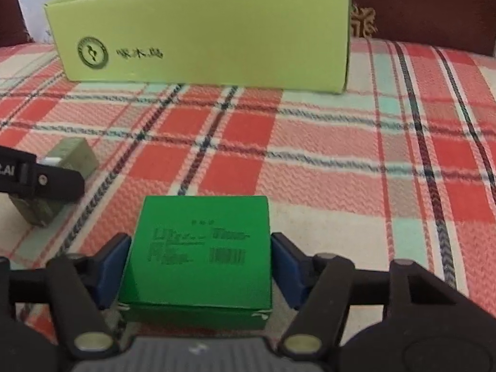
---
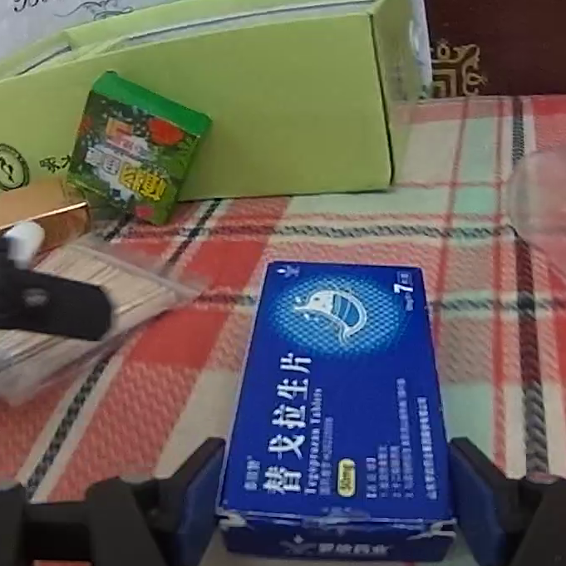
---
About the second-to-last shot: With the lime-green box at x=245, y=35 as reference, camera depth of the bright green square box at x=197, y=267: closer.
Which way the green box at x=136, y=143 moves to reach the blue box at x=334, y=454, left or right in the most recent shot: right.
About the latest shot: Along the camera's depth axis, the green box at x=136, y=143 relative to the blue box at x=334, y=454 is farther.
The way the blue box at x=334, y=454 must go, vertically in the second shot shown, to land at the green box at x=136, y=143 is up.
